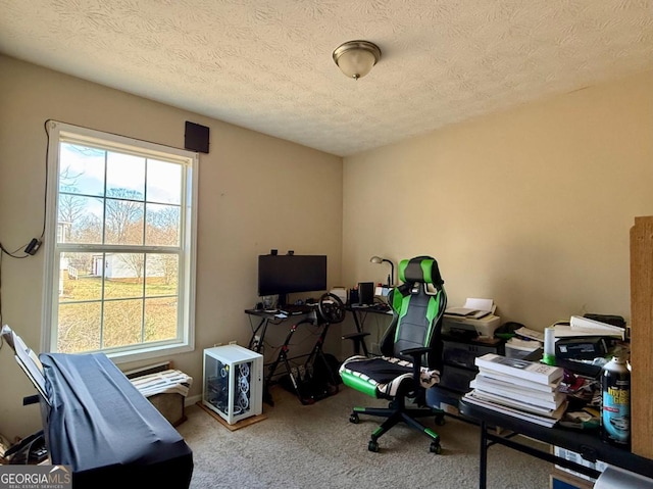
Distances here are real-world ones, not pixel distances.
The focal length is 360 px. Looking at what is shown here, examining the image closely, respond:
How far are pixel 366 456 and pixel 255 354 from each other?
1141mm

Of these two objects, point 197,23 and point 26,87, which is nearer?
point 197,23

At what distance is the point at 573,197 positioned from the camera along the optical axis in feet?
8.62

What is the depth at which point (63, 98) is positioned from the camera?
2.47 metres

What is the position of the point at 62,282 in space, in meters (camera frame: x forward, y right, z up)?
(2.54, -1.88, -0.27)

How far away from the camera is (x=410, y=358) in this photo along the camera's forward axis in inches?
110

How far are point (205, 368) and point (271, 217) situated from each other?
1.53 m

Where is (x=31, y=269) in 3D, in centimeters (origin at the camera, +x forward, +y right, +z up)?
(234, -194, -16)

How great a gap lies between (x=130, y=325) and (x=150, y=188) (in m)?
1.12

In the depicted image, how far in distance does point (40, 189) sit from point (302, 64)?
6.31 ft

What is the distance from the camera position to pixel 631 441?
86 cm

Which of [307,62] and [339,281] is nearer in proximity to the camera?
[307,62]

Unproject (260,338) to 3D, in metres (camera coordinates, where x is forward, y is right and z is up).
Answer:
(3.29, -0.61, -0.86)

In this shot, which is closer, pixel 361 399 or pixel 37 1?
pixel 37 1

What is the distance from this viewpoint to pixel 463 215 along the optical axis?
325 cm

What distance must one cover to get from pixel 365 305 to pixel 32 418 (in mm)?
2689

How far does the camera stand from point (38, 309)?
237 cm

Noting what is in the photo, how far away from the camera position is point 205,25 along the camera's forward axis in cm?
189

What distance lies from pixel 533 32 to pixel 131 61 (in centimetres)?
238

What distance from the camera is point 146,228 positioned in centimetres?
296

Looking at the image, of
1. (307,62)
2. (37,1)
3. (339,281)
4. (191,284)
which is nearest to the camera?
(37,1)

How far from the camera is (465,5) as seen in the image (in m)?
1.73

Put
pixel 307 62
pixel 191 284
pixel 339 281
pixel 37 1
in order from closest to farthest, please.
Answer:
pixel 37 1 → pixel 307 62 → pixel 191 284 → pixel 339 281
